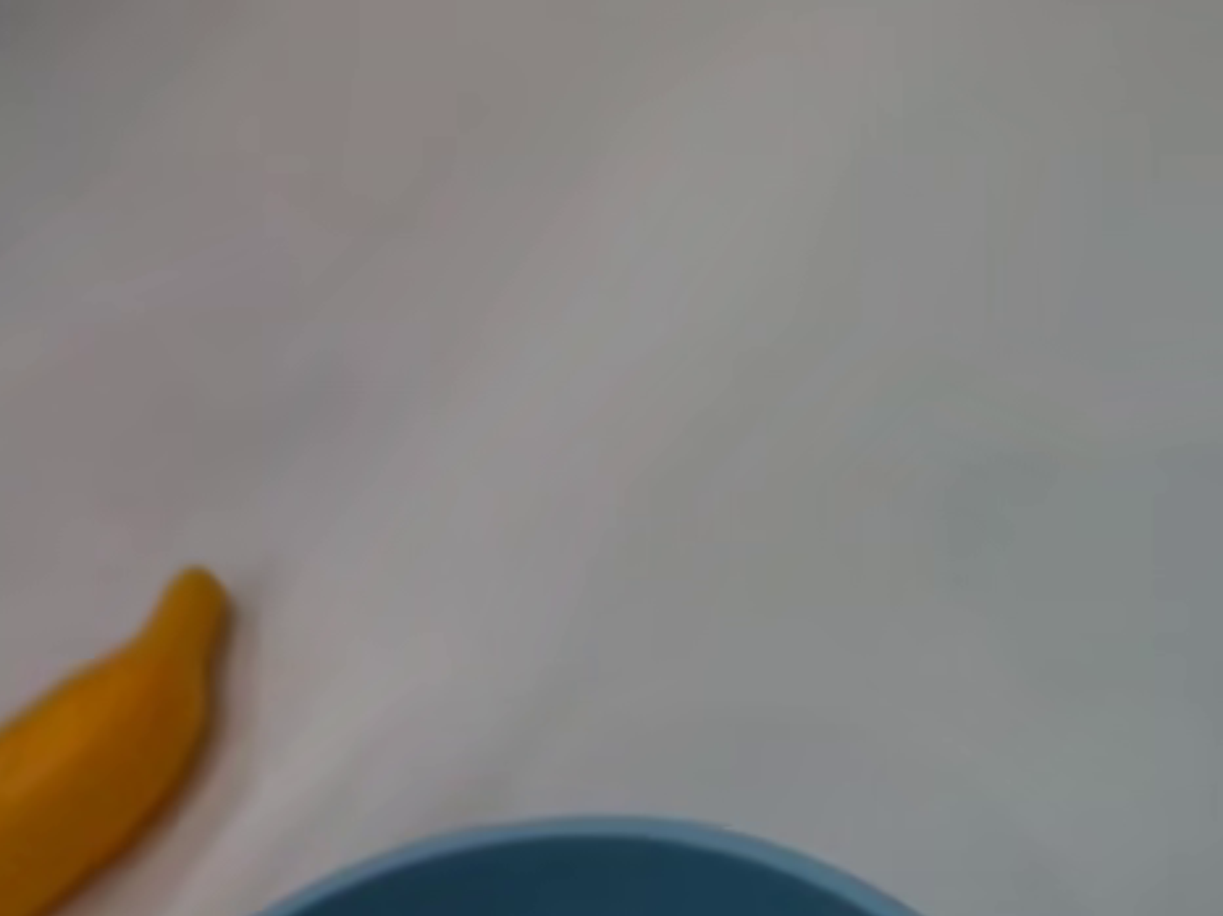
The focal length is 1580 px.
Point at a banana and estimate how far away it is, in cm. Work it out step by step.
Position in the image: (59, 775)
Edges: (18, 712), (125, 852)
Apparent size = sqrt((125 - 18)**2 + (852 - 712)**2) = 176 px
True size ~ 3.5 cm
Depth = focal length * true size / apparent size = 1580 * 3.5 / 176 = 31.4 cm
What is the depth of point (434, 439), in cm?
37.8
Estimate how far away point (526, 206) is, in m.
0.428
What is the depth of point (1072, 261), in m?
0.342
